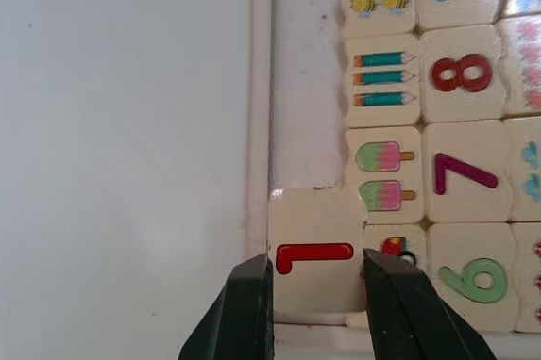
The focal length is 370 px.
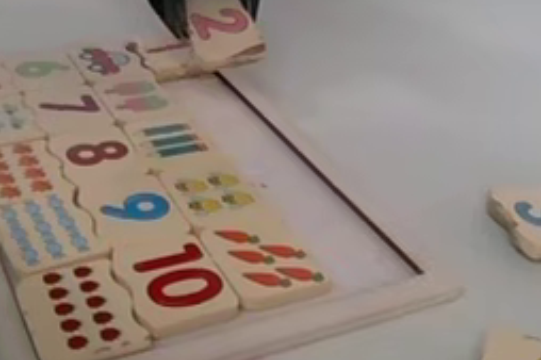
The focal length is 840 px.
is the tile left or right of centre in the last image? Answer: left
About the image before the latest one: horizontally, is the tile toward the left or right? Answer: right
